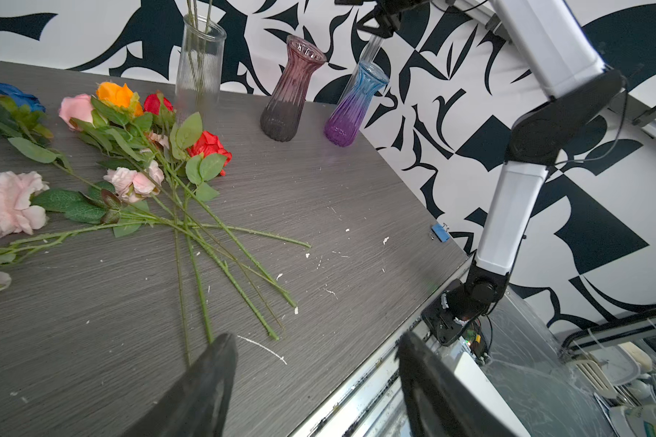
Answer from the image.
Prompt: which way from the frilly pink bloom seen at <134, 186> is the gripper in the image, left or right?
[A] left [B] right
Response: [B]

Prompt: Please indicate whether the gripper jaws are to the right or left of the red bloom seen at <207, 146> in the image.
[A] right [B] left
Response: [A]

